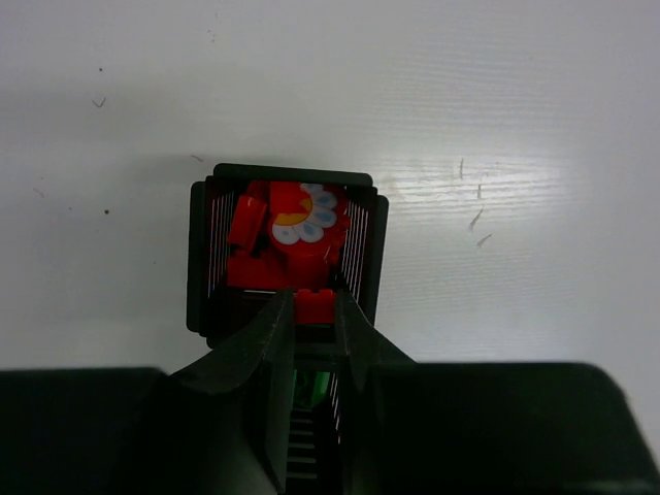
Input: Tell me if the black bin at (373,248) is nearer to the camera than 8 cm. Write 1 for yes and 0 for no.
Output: 0
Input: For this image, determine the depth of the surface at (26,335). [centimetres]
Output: ~27.9 cm.
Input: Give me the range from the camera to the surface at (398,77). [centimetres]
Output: ~26.9 cm.
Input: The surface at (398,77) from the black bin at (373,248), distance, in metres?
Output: ~0.145 m.
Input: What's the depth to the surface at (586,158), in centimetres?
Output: ~29.4 cm.
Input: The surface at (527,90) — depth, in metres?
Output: ~0.280 m.
